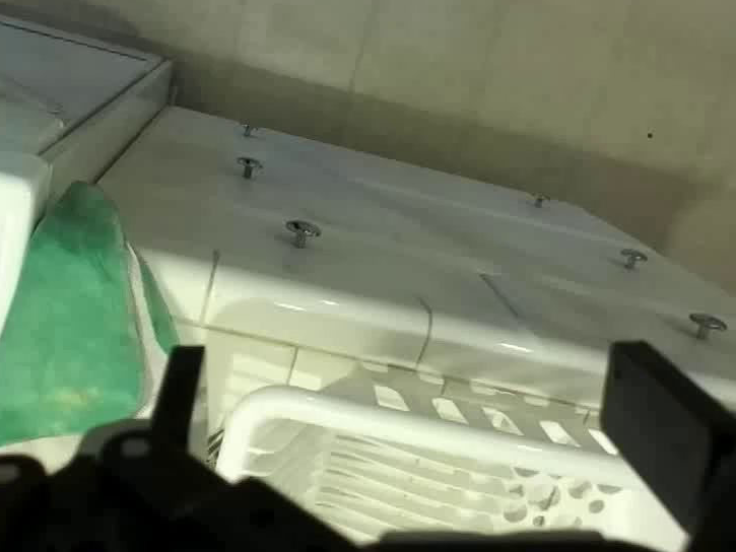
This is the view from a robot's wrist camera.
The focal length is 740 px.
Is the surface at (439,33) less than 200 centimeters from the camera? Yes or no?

yes

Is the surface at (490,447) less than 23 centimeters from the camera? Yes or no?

no

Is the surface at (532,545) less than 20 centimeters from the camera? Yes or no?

yes

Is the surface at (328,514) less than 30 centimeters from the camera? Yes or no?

no

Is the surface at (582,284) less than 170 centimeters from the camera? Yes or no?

yes

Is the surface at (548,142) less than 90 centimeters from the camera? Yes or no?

no

